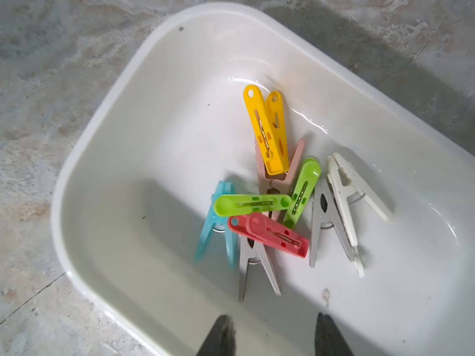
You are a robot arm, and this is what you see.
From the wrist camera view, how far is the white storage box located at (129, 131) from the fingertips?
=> 0.135 m, roughly.
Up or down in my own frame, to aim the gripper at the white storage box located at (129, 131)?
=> Go up.
